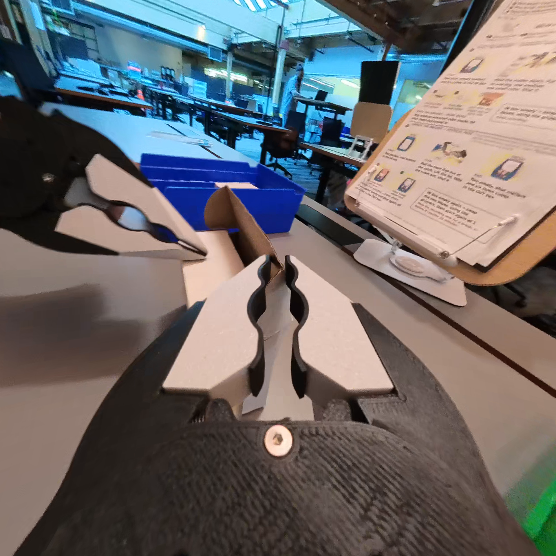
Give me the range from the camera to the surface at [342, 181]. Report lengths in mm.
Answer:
The camera is 2810 mm from the surface at [342, 181].
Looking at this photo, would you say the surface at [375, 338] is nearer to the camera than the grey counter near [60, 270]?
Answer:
yes
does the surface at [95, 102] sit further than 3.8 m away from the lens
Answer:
no
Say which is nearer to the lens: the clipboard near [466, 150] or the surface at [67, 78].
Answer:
The clipboard near [466, 150] is nearer the lens.
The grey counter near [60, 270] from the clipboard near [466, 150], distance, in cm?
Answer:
Around 62.1 cm, point to point.
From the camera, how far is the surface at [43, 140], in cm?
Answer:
The depth is 15.4 cm.
